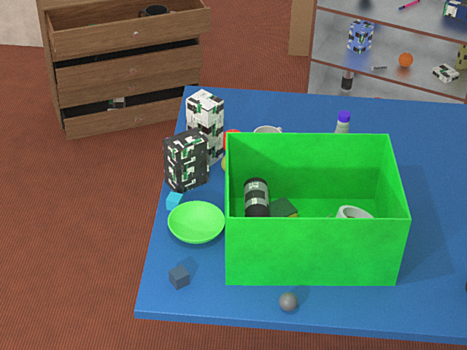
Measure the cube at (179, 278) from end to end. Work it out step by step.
True size ≈ 5.1 cm
Opposite edges: (174, 267), (184, 287)
Size in pixels = √((184 - 174)² + (287 - 267)²) = 22 px
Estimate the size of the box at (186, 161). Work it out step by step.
True size ≈ 16.0 cm
Opposite edges: (185, 130), (188, 189)
Size in pixels = √((188 - 185)² + (189 - 130)²) = 59 px
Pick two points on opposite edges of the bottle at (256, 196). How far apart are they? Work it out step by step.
True size ≈ 6.0 cm
Opposite edges: (244, 197), (268, 196)
Size in pixels = √((268 - 244)² + (197 - 196)²) = 24 px
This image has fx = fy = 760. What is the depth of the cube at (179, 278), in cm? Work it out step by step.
Distance = focal length × true size / size in pixels = 760 × 5.1 / 22 = 176.2 cm
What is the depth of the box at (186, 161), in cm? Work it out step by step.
Distance = focal length × true size / size in pixels = 760 × 16.0 / 59 = 206.1 cm
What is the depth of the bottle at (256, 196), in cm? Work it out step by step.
Distance = focal length × true size / size in pixels = 760 × 6.0 / 24 = 190.0 cm
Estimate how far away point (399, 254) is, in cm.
171.6
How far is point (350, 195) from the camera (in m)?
1.998
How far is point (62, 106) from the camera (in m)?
3.209
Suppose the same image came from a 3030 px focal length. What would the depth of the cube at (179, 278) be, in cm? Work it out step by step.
Distance = focal length × true size / size in pixels = 3030 × 5.1 / 22 = 702.4 cm
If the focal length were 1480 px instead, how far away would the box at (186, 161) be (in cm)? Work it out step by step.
Distance = focal length × true size / size in pixels = 1480 × 16.0 / 59 = 401.4 cm
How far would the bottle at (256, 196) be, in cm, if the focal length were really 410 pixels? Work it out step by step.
Distance = focal length × true size / size in pixels = 410 × 6.0 / 24 = 102.5 cm
